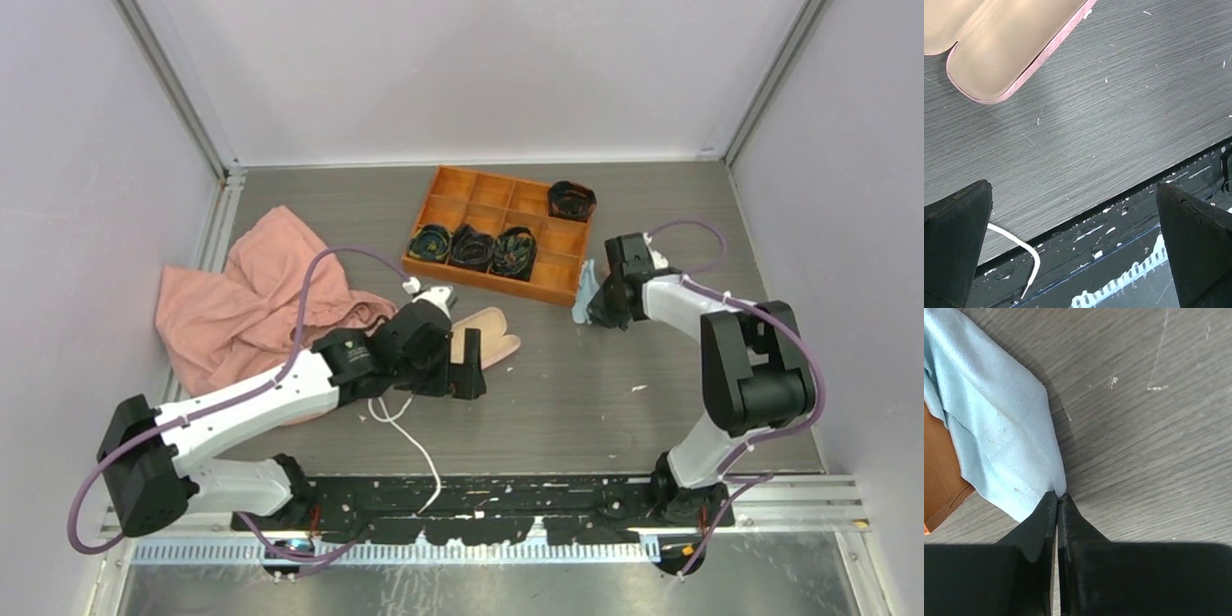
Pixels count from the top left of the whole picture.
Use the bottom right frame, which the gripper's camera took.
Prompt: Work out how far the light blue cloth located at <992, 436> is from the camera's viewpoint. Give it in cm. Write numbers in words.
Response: Thirteen centimetres.

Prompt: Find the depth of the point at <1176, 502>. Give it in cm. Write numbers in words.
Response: Fourteen centimetres.

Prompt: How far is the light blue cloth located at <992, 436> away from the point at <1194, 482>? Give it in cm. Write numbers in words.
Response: Ten centimetres.

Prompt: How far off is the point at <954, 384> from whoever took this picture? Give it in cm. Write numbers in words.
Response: Twelve centimetres.

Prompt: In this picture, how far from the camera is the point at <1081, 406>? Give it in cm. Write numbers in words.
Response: Thirteen centimetres.

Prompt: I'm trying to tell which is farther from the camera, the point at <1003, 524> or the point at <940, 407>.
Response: The point at <1003, 524>.

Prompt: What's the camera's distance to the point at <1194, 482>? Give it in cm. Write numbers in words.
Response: Thirteen centimetres.

